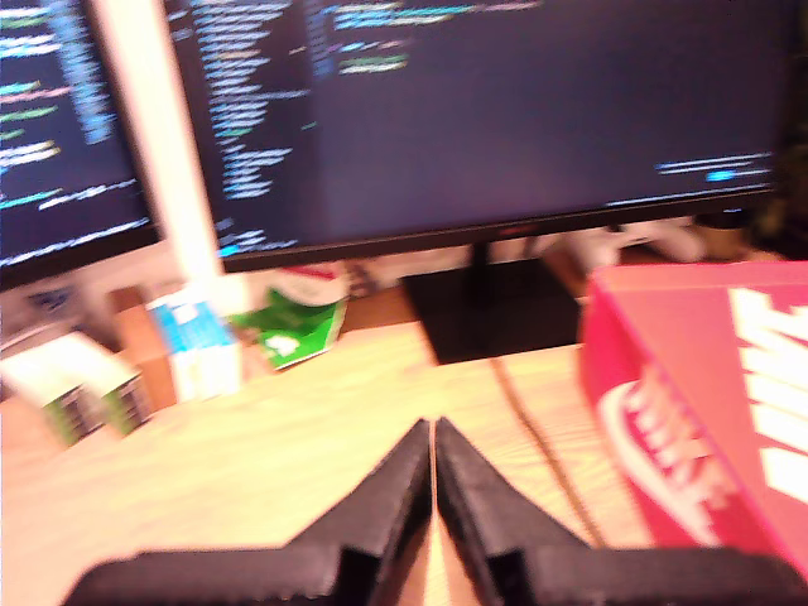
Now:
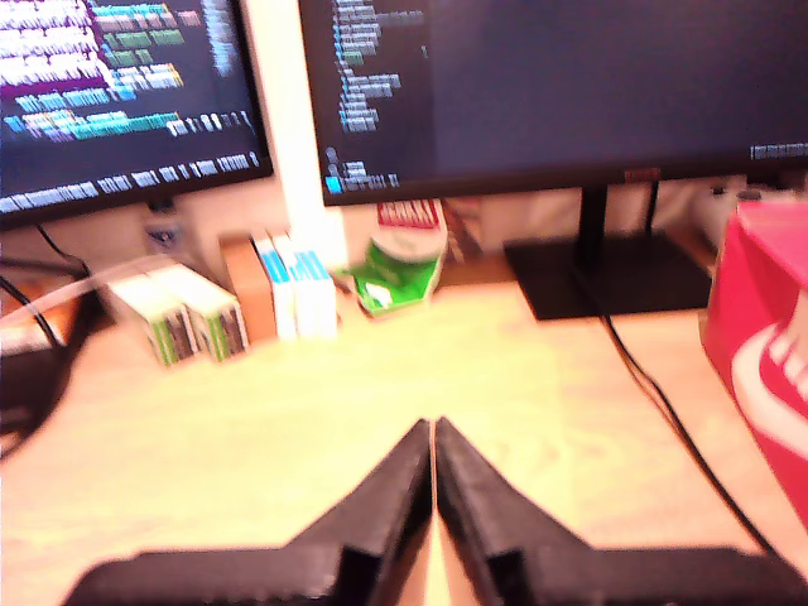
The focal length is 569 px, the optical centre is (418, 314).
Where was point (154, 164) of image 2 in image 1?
[37, 244]
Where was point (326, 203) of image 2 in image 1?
[226, 269]
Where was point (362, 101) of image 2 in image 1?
[256, 175]
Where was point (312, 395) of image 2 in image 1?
[224, 468]
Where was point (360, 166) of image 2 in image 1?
[257, 234]
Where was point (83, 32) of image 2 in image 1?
out of view
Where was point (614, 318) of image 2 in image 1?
[503, 358]
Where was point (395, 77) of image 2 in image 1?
[289, 151]
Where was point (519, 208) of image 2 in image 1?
hidden
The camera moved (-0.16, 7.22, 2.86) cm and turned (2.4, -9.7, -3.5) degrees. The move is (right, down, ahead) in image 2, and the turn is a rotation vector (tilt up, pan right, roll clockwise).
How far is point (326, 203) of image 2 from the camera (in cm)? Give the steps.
In image 1: (226, 269)
Lens distortion: small
Without the rotation = (226, 269) rotated by (-2.4, 9.7, 3.5) degrees = (331, 286)
Parallax in y = 286 − 203 = 83 px
Pixels from centre = 286 − 314 = -28 px
Depth = (focal length × move down − pixels from centre × move ahead) / parallax = (569 × 7.22 − (-28) × 2.86) / 83 = (4108.18 − (-80.08)) / 83 = 4188.26 / 83 = 50.5 cm
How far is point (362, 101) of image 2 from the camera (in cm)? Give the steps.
In image 1: (256, 175)
Lens distortion: small
Without the rotation = (256, 175) rotated by (-2.4, 9.7, 3.5) degrees = (365, 198)
Parallax in y = 198 − 101 = 97 px
Pixels from centre = 198 − 314 = -116 px
Depth = (focal length × move down − pixels from centre × move ahead) / parallax = (569 × 7.22 − (-116) × 2.86) / 97 = (4108.18 − (-331.76)) / 97 = 4439.94 / 97 = 45.8 cm
